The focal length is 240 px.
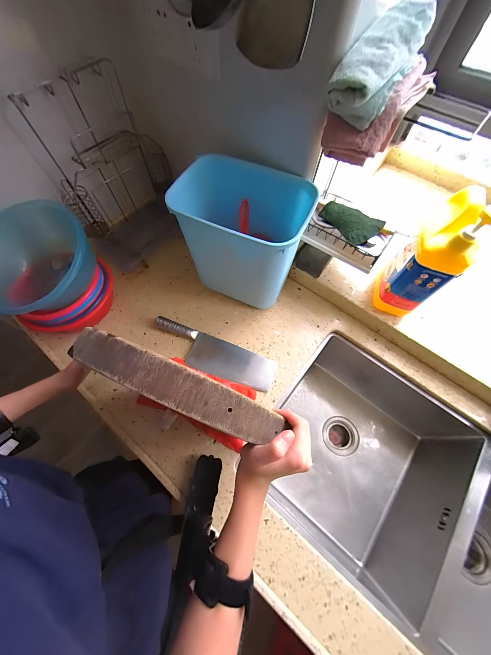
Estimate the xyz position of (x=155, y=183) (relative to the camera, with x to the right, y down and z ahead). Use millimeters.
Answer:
(-269, -431, 712)

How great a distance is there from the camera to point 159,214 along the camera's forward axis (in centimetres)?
78.6

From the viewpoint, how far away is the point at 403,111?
1.112ft

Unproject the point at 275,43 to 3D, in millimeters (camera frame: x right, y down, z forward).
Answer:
(46, -434, 365)

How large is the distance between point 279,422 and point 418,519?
58.1 cm

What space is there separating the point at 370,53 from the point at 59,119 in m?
0.61

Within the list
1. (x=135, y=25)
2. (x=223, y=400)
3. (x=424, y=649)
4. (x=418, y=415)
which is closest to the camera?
(x=223, y=400)

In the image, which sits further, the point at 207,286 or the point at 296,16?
the point at 207,286

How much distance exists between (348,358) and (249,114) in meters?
0.71

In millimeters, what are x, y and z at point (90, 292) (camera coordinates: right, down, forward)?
(-364, -81, 559)

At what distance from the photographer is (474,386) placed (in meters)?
0.55

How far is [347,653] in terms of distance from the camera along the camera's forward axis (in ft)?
1.28

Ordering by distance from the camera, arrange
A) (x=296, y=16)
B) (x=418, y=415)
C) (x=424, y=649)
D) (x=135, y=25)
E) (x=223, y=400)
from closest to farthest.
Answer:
(x=223, y=400) < (x=296, y=16) < (x=424, y=649) < (x=135, y=25) < (x=418, y=415)

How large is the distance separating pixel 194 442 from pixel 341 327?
1.524ft

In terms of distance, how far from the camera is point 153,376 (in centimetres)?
22.9

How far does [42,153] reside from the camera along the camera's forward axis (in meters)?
0.52

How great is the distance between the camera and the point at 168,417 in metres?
0.54

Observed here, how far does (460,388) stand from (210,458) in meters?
0.60

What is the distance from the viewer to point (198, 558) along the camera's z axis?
0.925 ft

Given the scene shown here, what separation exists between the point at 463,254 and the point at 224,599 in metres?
0.58

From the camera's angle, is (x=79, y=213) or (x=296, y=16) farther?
(x=79, y=213)

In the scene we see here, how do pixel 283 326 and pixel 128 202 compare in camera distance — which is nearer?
pixel 283 326

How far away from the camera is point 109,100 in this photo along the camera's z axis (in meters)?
0.56
